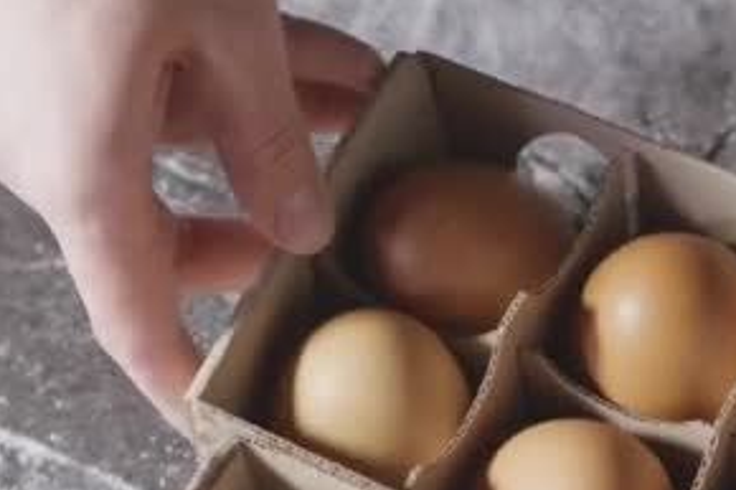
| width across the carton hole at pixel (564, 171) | 0.9 inches |
